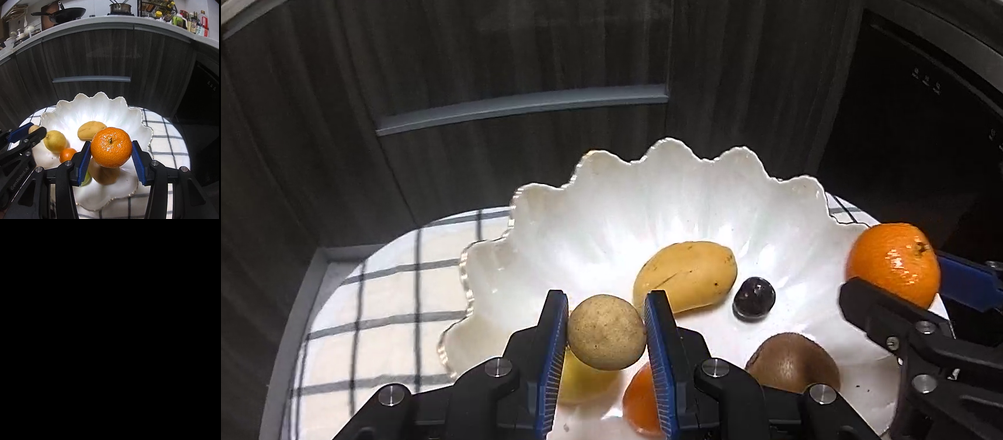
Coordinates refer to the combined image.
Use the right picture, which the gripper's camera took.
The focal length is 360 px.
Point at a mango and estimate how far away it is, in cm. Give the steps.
Location: (685, 275)
Edge pixels: (682, 243), (686, 312)
Size in pixels = √((686 − 682)² + (312 − 243)²) = 69 px
Physical size ≈ 4.8 cm
Distance = focal length × physical size / size in pixels = 360 × 4.8 / 69 = 25.0 cm
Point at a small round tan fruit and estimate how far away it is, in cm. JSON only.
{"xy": [606, 332], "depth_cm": 10.4}
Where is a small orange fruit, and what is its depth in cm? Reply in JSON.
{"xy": [642, 403], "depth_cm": 16.7}
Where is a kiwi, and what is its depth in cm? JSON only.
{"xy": [794, 363], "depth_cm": 16.4}
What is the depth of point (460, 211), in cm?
79.3
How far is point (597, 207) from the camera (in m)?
0.278
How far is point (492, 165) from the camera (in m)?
0.718
